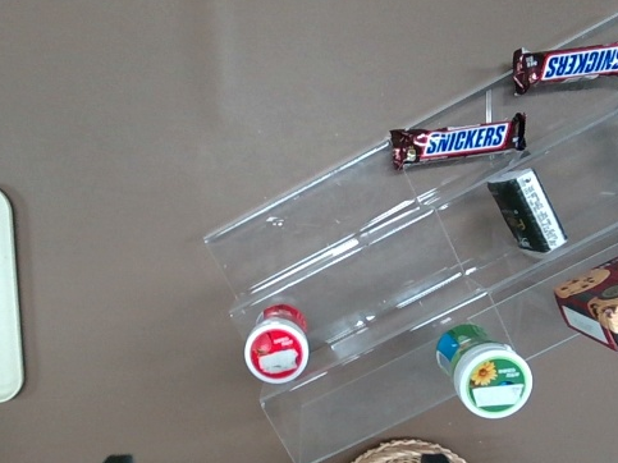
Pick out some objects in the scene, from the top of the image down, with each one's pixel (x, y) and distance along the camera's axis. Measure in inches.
1. snickers chocolate bar: [412, 146], 20.0 in
2. snickers chocolate bar: [520, 196], 16.9 in
3. white jar with red label: [277, 351], 16.0 in
4. white tub with green lid label: [491, 379], 13.9 in

